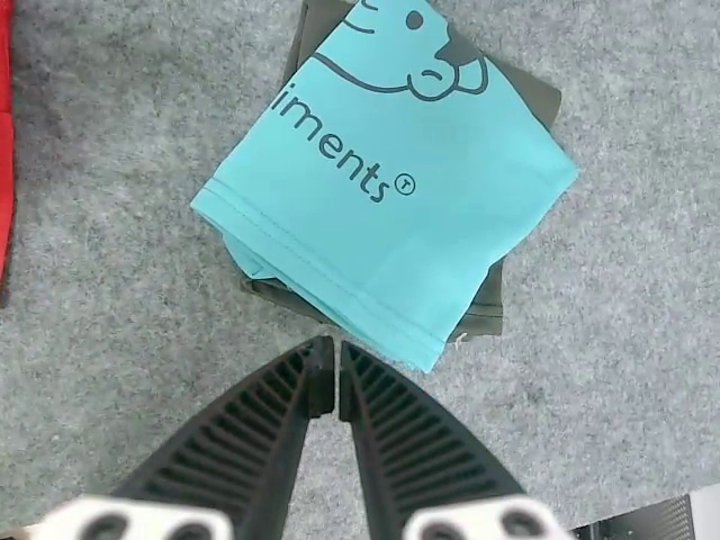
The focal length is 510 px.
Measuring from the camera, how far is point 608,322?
352 millimetres

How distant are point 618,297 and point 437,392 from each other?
14.5 centimetres

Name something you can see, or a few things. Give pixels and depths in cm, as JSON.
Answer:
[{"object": "folded dark shirt", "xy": [523, 95], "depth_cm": 29.7}, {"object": "folded teal shirt", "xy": [394, 169], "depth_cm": 26.7}]

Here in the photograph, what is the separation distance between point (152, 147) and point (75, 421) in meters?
0.15

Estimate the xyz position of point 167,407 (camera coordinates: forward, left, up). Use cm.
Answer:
(27.7, 11.1, -7.4)

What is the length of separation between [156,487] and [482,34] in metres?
0.31

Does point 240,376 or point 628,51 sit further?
point 628,51

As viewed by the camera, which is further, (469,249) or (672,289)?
(672,289)

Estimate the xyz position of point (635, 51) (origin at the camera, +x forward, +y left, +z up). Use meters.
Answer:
(0.344, -0.178, 0.149)

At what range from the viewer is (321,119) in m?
0.26

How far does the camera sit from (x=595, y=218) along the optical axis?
1.129 feet

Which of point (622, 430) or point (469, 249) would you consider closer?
point (469, 249)

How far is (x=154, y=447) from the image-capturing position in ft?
0.91

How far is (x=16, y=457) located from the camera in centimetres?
25.8

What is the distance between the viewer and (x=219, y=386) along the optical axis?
284 mm

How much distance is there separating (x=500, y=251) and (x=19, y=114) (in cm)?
25.2

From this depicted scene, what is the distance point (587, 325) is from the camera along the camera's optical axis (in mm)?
348

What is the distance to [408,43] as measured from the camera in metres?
0.27
